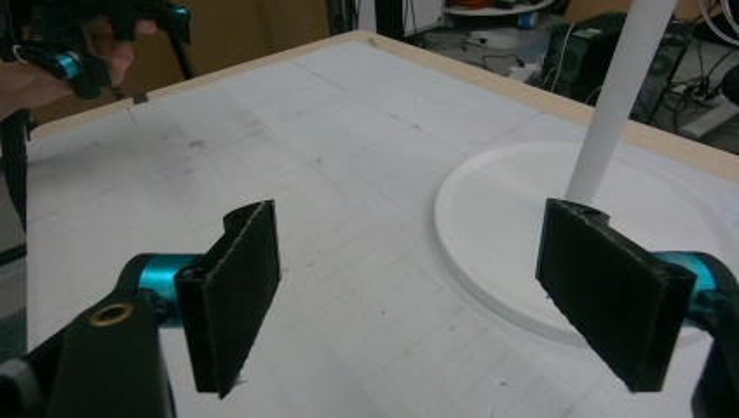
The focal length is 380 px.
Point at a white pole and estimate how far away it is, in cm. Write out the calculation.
Position in the image: (645, 20)
Opposite edges: (601, 91), (631, 104)
Size in the image = √((631 − 601)² + (104 − 91)²) = 33 px
Actual size ≈ 1.8 cm
Distance = focal length × actual size ÷ size in the image = 380 × 1.8 ÷ 33 = 20.7 cm
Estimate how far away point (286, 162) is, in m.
0.392
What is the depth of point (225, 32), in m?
1.682
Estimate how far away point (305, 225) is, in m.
0.316
